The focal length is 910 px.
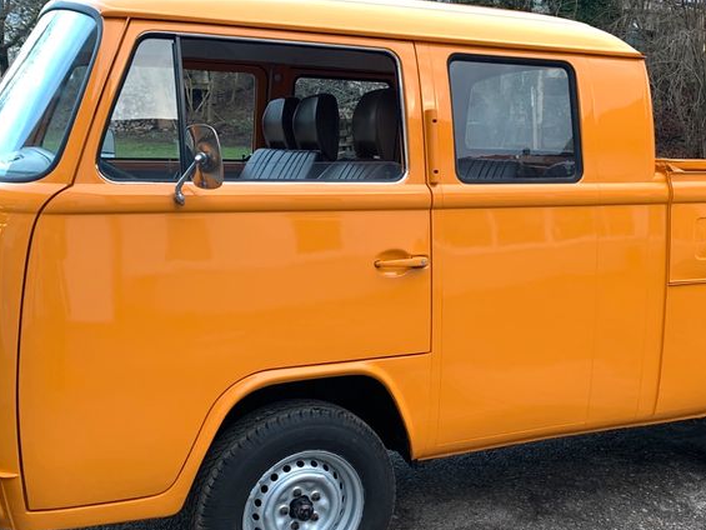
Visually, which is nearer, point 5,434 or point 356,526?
point 5,434

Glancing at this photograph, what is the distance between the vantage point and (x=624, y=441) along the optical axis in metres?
5.26

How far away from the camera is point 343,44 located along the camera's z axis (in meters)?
3.39

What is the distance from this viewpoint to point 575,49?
3812 millimetres

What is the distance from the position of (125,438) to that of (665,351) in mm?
2349

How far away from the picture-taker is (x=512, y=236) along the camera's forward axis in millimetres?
3597

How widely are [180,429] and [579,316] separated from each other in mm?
1693

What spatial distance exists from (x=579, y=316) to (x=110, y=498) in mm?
1964

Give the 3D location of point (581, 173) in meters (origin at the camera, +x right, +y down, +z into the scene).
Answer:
(0.95, -0.38, 3.77)

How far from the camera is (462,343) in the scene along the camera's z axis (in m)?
3.55

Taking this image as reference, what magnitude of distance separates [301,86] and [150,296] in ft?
5.70

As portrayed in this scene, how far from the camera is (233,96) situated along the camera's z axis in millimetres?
4674

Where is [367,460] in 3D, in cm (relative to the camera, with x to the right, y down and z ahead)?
(6, 74, 344)

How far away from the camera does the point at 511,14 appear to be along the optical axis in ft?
12.5

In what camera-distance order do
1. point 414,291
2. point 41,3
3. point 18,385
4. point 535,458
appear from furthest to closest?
point 41,3
point 535,458
point 414,291
point 18,385

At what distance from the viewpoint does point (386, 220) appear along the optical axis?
3.37 m

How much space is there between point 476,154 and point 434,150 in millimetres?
227

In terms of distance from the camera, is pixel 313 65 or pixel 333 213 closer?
pixel 333 213

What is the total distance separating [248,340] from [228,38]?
1047 mm

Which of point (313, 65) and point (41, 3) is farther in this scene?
point (41, 3)

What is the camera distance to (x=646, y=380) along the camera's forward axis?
13.1ft

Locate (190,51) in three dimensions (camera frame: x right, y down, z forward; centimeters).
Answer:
(-56, -73, 325)

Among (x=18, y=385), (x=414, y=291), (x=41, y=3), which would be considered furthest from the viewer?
(x=41, y=3)
